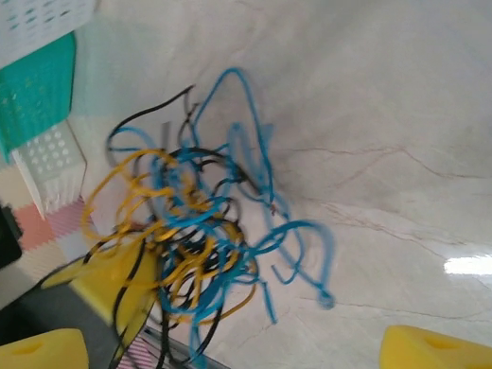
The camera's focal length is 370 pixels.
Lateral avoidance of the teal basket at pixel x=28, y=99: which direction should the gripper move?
right

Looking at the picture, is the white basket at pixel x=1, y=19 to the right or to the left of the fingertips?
left

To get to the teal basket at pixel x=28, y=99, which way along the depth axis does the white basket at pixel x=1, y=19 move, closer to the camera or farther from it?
farther

